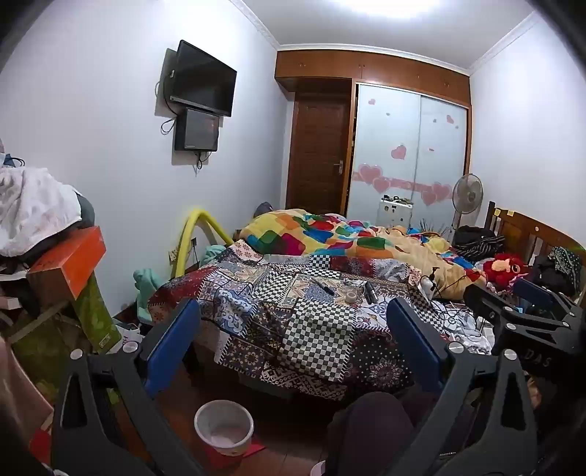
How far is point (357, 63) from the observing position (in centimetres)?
206.0

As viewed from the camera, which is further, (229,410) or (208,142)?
(208,142)

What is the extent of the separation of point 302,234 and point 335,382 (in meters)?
0.811

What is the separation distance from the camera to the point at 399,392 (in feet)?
1.532

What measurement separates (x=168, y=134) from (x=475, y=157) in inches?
122.75

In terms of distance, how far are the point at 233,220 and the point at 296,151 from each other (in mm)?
1650

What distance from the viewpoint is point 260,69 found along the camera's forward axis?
6.593 feet

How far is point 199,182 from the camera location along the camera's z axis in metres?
1.593

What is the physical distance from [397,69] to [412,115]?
2.102ft

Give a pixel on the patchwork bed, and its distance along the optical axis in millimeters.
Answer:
(319, 330), 621 millimeters

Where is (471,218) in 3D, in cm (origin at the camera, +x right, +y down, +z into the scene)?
(199.7, -19.4, 194.1)

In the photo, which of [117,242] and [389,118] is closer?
[117,242]

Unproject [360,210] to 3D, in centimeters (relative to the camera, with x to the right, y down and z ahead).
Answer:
(79.2, -30.3, 259.5)

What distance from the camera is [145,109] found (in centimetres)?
92.1

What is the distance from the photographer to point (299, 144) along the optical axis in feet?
10.425

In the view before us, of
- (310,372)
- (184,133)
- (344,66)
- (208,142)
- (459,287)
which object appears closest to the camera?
(310,372)

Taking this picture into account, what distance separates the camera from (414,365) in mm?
97

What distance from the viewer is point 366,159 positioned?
2.422 metres
